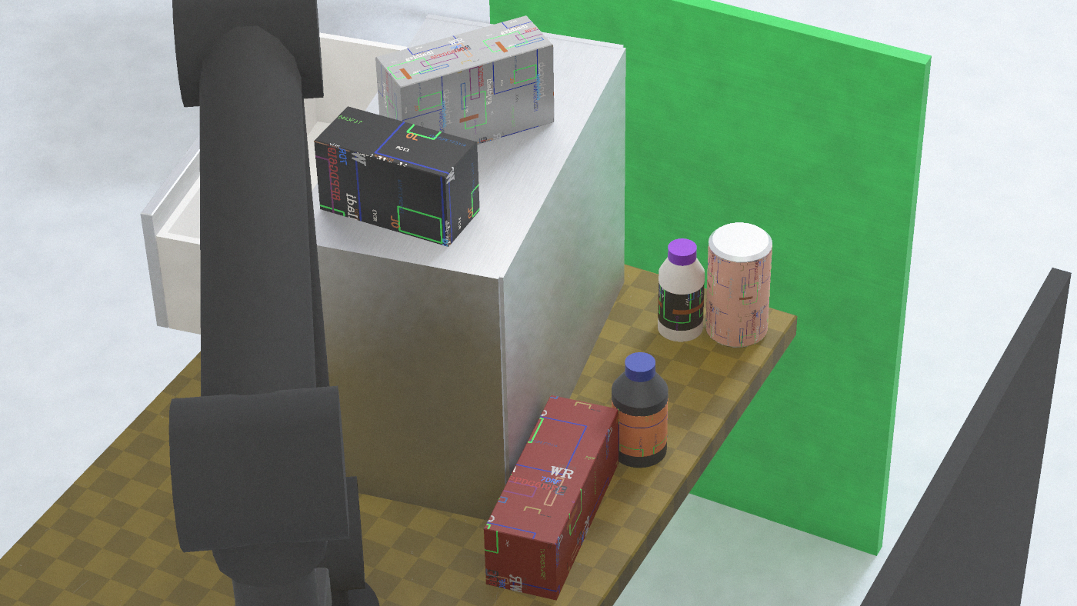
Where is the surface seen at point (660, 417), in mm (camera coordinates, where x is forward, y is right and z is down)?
(2392, 120, 113)

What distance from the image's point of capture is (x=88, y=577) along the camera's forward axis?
2315 millimetres

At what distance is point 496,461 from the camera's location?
2.314 metres

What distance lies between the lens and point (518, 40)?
2.313 metres

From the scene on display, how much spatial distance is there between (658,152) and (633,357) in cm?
68.8

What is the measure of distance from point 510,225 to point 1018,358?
50.6 cm

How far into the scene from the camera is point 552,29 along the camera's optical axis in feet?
9.799

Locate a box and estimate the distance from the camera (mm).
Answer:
[398,175], 2186 mm

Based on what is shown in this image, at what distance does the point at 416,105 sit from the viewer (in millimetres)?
2275

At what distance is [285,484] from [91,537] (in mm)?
867

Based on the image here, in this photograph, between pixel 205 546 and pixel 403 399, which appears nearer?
pixel 205 546

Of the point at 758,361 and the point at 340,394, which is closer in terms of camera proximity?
the point at 340,394

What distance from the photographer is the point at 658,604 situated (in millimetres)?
3185

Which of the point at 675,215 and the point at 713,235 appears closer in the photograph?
the point at 713,235

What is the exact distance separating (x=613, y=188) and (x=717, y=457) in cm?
84.1

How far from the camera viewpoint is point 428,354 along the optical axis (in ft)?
7.399

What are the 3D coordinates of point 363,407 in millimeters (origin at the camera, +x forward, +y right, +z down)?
(2326, -168, 101)

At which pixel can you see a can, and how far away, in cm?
(738,284), 250.8 cm

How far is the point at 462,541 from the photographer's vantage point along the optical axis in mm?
2346
